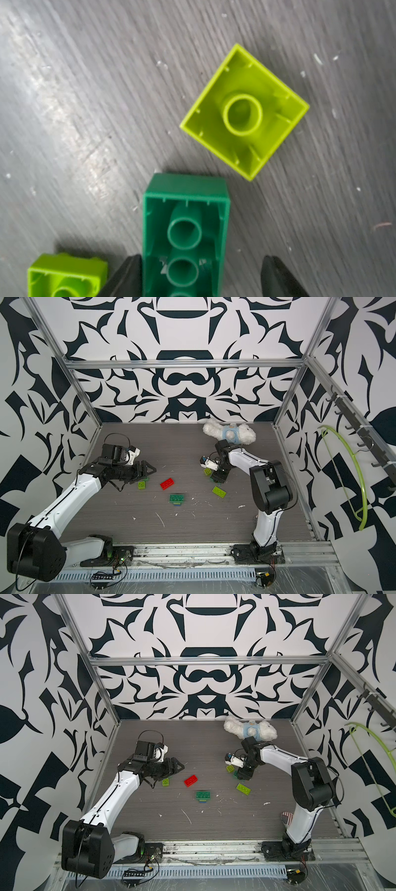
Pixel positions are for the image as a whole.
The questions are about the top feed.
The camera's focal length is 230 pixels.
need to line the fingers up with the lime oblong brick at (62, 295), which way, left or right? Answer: Left.
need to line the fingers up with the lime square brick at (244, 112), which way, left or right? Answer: Right.
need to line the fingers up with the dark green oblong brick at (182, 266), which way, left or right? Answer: Left.
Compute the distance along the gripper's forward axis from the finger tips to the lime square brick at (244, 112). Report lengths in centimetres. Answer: Approx. 1.9 cm.
